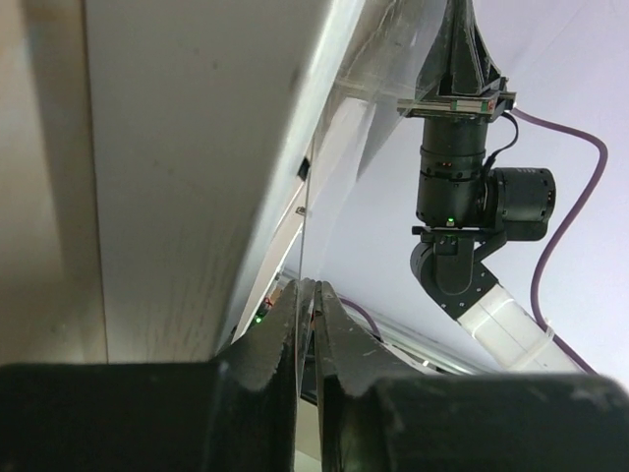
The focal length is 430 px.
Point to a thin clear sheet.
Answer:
(358, 138)

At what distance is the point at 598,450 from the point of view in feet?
0.10

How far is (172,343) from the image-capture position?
0.286 feet

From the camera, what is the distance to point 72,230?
0.205ft

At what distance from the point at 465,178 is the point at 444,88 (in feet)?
0.29

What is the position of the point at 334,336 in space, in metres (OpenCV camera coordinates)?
(0.004, 0.022, 0.092)

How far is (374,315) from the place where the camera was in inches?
33.78

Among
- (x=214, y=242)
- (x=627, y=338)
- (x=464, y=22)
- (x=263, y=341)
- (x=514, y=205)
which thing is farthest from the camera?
(x=627, y=338)

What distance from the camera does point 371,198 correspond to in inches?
27.28

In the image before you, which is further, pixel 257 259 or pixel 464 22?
pixel 464 22

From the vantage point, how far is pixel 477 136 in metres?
0.37

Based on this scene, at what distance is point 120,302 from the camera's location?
0.269 feet

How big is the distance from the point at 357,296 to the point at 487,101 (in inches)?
21.86

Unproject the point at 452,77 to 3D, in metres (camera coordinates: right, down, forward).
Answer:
(0.110, -0.127, 0.339)

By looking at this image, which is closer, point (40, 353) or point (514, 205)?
point (40, 353)

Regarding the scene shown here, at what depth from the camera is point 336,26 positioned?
43 millimetres

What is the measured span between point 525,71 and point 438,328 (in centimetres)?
50.3

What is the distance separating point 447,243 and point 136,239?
0.36 meters
